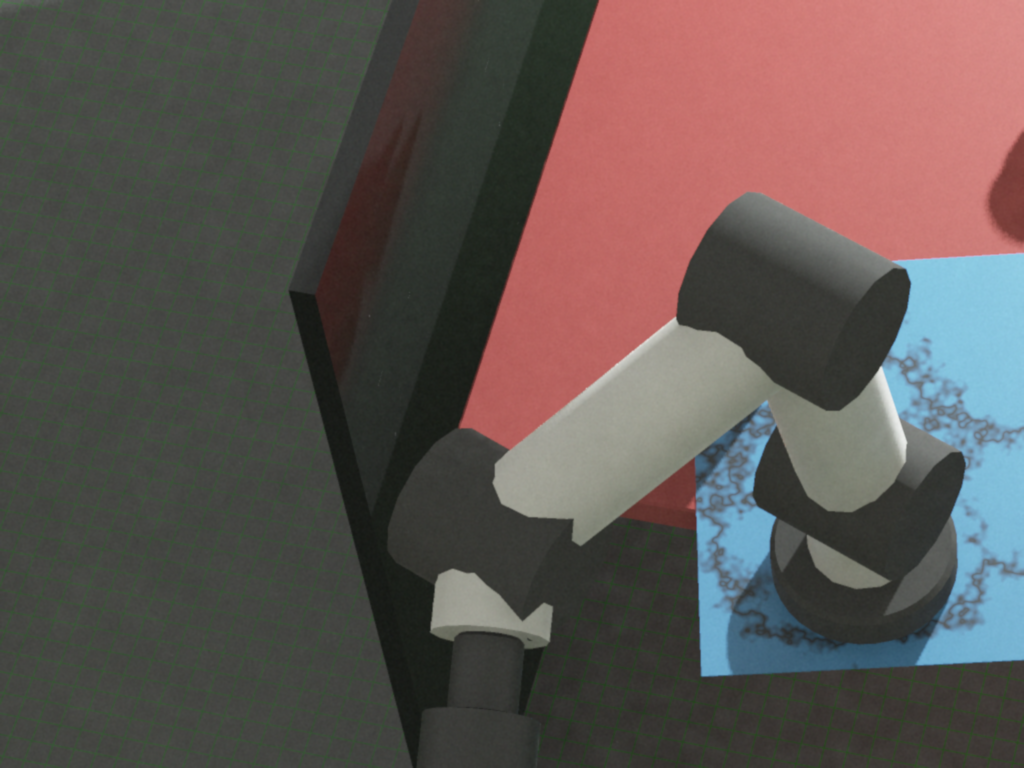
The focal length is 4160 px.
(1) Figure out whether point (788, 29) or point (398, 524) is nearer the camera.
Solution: Point (398, 524)
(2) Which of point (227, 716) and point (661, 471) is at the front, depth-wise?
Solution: Point (661, 471)
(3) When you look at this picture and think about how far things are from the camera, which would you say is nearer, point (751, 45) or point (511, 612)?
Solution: Point (511, 612)
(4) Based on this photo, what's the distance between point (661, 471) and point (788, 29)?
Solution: 0.71 meters
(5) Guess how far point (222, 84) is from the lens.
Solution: 4.28 meters
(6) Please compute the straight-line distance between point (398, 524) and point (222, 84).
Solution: 1.59 meters
